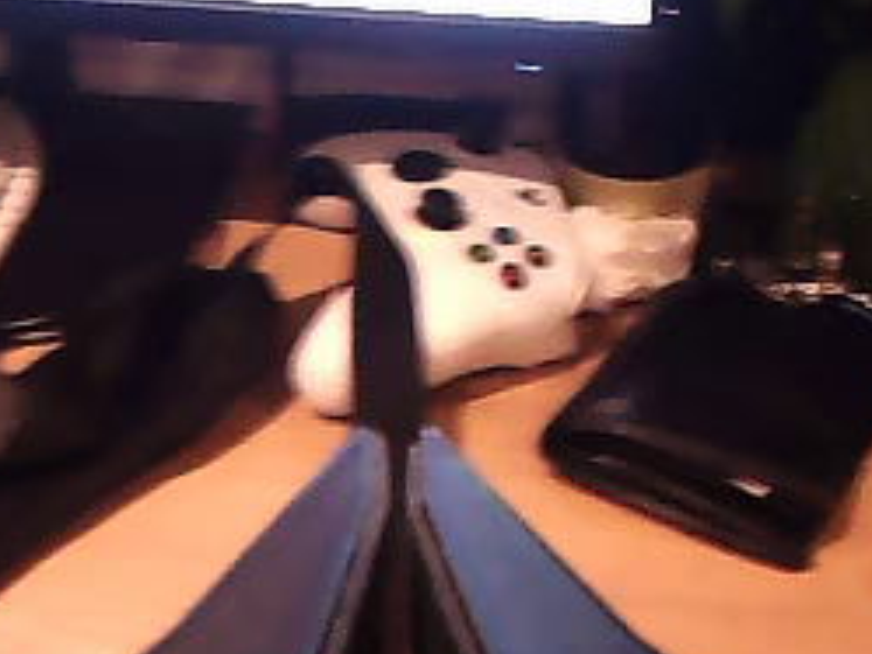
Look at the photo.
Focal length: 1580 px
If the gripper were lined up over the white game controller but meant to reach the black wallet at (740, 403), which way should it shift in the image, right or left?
right
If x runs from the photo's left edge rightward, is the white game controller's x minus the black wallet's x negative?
yes
